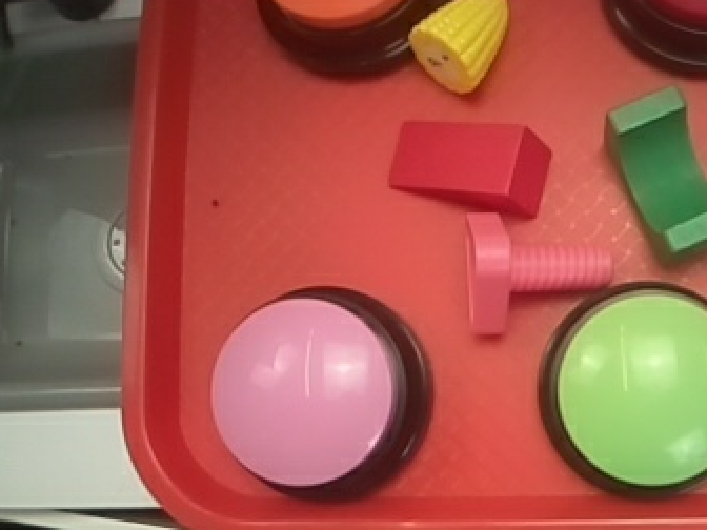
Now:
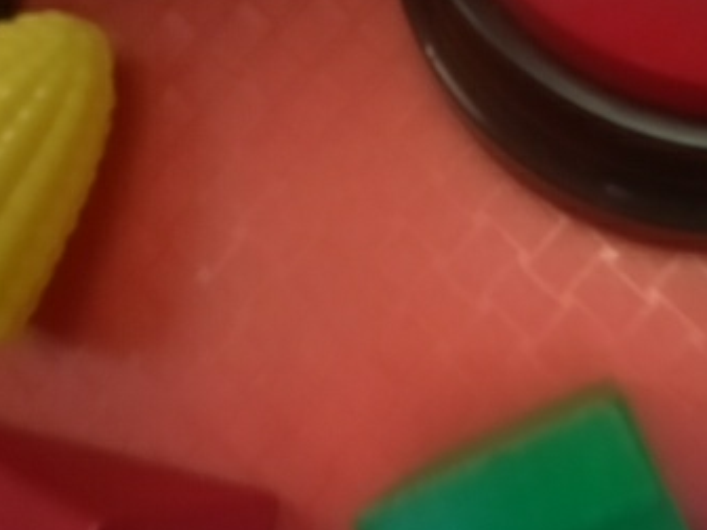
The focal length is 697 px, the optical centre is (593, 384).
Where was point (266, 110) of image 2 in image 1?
[552, 32]
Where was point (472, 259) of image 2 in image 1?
[620, 80]
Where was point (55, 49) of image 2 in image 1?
[497, 2]
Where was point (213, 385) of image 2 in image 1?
[532, 117]
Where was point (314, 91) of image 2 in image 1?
[569, 27]
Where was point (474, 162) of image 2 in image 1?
[621, 51]
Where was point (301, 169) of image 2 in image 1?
[564, 50]
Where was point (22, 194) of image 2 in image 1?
[488, 43]
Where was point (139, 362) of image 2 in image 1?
[505, 109]
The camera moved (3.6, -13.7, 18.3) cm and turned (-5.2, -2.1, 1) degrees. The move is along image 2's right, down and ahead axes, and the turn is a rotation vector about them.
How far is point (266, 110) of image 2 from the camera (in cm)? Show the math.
In image 1: (552, 32)
Lens distortion: too large to triangulate
Estimated depth ≈ 9.4 cm
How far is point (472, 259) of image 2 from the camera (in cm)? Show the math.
In image 1: (620, 80)
Lens distortion: small
Without the rotation = (620, 80) rotated by (5.2, 2.1, -1) degrees = (641, 0)
Disparity in y = 0 - 259 = -259 px
Pixels from centre = 0 - 384 = -384 px
Depth = (focal length * move down - pixels from centre * move ahead) / disparity = (697 * (-13.7) - (-384) * 18.3) / (-259) = (-9548.9 - (-7027.2)) / (-259) = -2521.7 / (-259) = 9.7 cm
